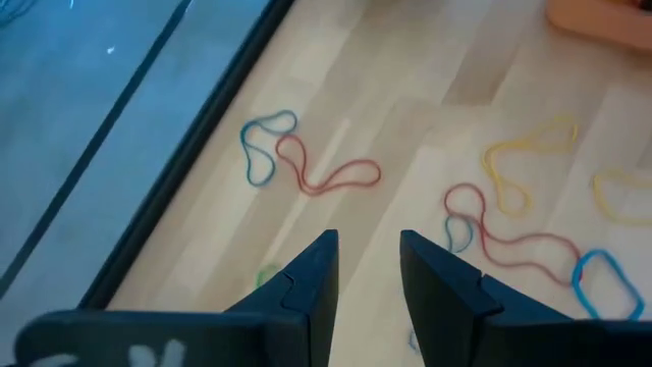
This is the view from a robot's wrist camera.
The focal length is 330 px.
- the surface at (369, 323) z distance from camera (cm): 32.1
- the surface at (95, 285) z distance from camera (cm): 38.1
- the surface at (411, 25) z distance from camera (cm): 39.7
- the surface at (338, 190) z distance from camera (cm): 36.4
